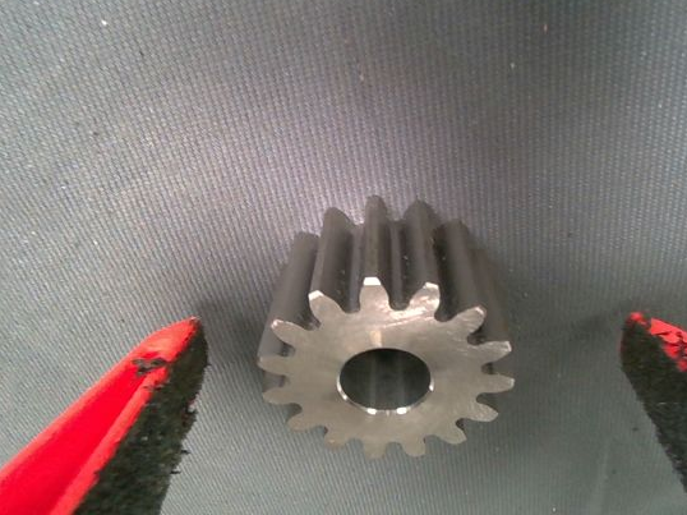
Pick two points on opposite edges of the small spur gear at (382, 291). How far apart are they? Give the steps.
Real span ≈ 4.5 cm
Edge pixels: (380, 198), (387, 445)
Span in pixels = √((387 - 380)² + (445 - 198)²) = 247 px
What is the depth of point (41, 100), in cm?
8.4
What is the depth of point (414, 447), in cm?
9.0
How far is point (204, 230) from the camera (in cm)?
9.7
